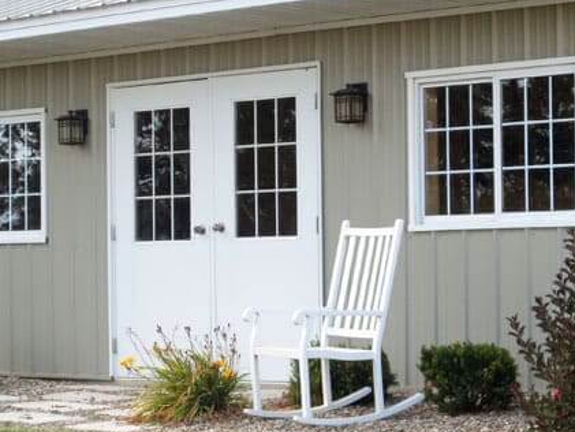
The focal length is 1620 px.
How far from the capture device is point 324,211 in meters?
9.15

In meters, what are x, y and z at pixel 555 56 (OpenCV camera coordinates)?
(1.36, -0.81, 8.20)

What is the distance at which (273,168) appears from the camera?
9.38 m

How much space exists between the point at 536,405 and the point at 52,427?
7.80 ft

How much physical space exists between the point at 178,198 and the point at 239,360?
108cm

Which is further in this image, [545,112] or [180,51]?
[180,51]

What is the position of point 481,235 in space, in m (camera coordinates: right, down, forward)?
(1.02, 0.10, 8.48)

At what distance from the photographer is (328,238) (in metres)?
9.14

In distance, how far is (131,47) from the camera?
9.96 m

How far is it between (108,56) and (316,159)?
173 centimetres

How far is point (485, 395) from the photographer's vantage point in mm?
7753

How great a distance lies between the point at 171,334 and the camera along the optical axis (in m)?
9.85

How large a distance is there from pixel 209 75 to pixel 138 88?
1.88 feet

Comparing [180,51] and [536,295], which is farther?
[180,51]

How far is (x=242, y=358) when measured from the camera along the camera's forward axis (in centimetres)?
950

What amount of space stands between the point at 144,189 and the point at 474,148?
7.84 ft

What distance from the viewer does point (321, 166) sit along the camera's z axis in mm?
9144

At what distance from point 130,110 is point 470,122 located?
243cm

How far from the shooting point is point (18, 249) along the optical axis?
417 inches

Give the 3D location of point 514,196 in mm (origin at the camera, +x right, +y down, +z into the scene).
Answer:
(1181, -103, 8391)
